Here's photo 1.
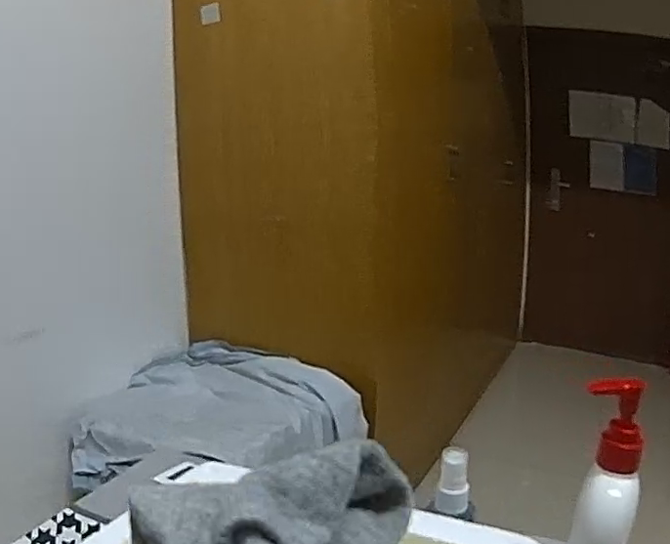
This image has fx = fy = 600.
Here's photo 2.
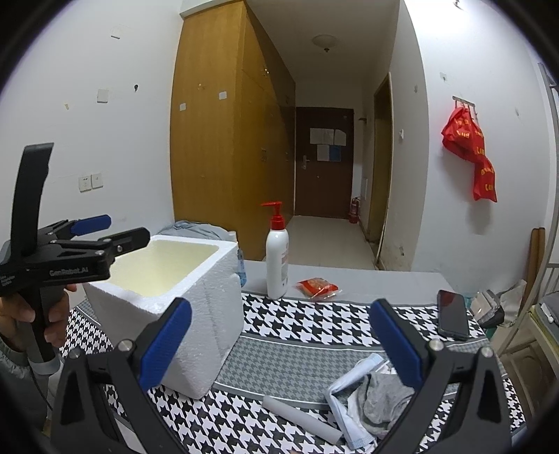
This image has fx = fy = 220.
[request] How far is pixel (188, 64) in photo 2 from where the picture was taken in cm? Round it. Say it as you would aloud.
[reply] One hundred eighteen centimetres
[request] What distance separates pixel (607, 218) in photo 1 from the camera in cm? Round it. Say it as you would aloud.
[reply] Three hundred forty-eight centimetres
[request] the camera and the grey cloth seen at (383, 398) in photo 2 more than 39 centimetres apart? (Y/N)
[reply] N
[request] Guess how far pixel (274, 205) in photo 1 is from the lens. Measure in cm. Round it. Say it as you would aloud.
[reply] One hundred fifty-five centimetres
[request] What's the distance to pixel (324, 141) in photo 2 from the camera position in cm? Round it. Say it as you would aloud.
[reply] Three hundred forty-nine centimetres
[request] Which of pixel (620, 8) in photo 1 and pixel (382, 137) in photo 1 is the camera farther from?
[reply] Pixel (620, 8) in photo 1
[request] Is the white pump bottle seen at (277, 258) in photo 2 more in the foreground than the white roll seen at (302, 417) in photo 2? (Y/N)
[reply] N
